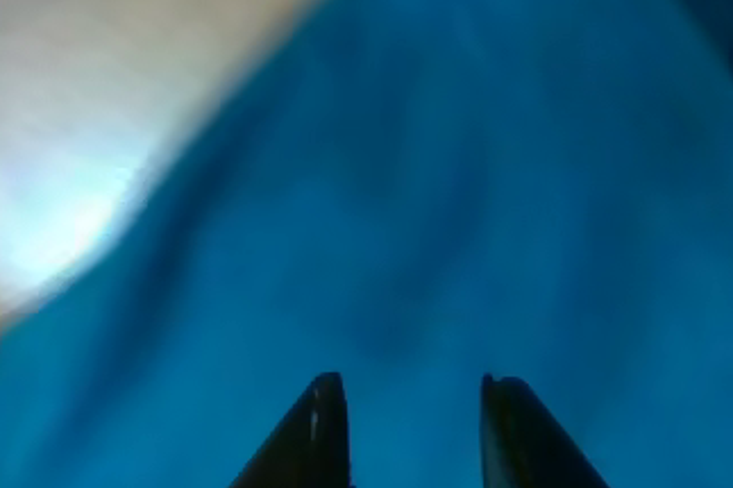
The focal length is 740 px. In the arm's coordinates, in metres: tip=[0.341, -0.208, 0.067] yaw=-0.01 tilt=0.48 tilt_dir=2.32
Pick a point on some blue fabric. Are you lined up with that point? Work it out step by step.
Blue fabric: pixel (552, 175)
Spot straight below the gripper: (545, 268)
Gap right in the picture ≈ 0.002 m
Gap up in the picture ≈ 0.021 m
Picture right, in the arm's axes = (cos(yaw), sin(yaw)) = (cos(-0.01), sin(-0.01)) = (1.000, -0.010)
Picture up, in the arm's axes = (-sin(yaw), cos(yaw)) = (0.010, 1.000)
Move = gap right × picture right + gap up × picture up = 0.002 × (1.000, -0.010) + 0.021 × (0.010, 1.000) = (0.002, 0.021) m
Target = tip + move = (0.341, -0.208) + (0.002, 0.021) = (0.343, -0.187) m
Distance to move = √(0.002² + 0.021²) = 0.021 m
Lined up (within 0.02 m)? 0.021 ≥ 0.02, so no
